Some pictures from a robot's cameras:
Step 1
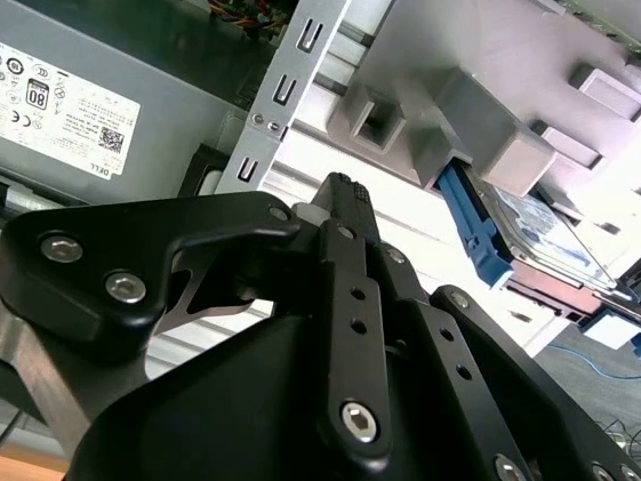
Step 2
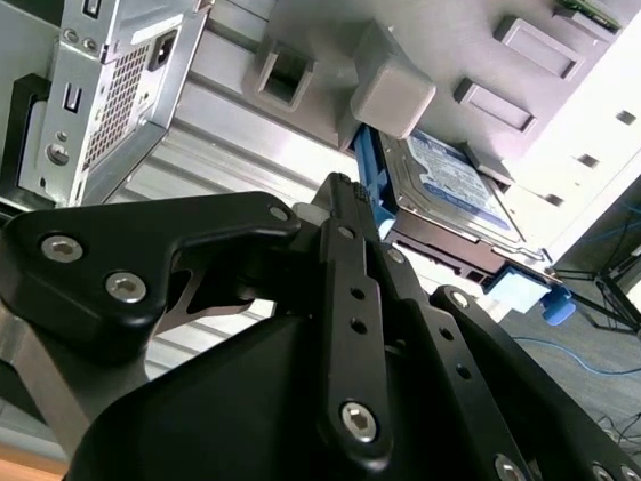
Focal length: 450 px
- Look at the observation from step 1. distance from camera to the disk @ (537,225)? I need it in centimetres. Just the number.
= 29.0
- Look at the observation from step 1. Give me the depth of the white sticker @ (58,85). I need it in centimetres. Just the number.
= 18.5
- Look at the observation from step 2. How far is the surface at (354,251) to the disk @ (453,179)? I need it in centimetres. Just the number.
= 18.6
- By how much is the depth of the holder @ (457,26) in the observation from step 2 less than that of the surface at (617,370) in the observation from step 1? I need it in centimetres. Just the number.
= 138.1
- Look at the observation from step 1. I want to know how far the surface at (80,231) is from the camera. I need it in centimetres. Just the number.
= 8.0
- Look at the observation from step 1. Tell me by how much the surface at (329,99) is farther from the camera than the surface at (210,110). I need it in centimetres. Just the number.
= 15.5
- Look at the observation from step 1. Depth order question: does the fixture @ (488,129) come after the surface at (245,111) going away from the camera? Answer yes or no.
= yes
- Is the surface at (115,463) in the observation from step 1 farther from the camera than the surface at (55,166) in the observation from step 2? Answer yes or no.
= no
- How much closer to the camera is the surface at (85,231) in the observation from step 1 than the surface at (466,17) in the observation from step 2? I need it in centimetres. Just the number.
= 21.9
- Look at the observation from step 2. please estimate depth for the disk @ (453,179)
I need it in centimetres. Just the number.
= 27.8
